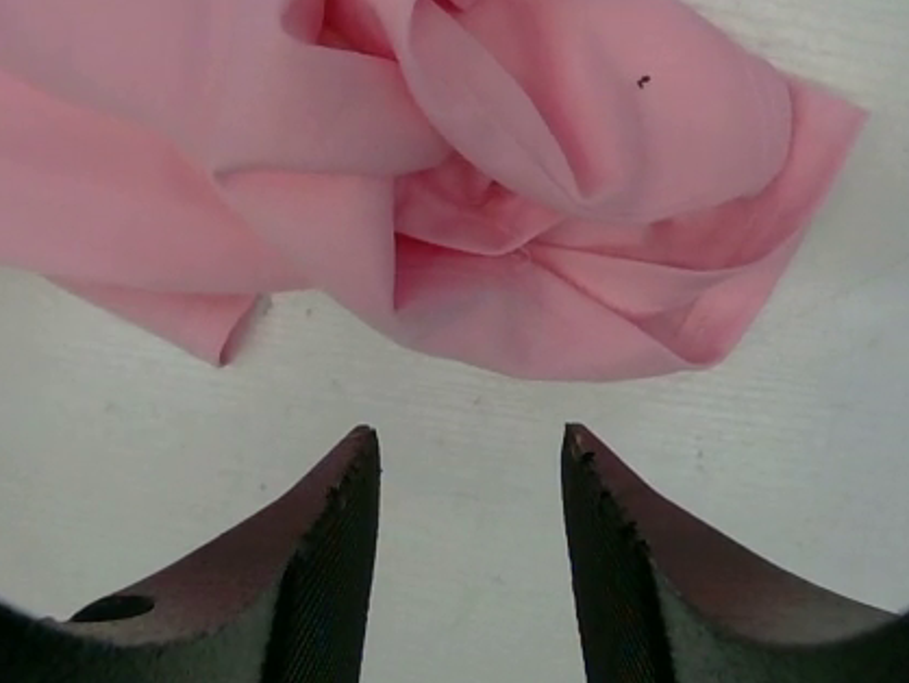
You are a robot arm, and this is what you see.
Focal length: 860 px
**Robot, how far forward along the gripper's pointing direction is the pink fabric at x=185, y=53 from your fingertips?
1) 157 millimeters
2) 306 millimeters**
1

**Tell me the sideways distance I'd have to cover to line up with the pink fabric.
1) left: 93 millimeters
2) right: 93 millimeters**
1

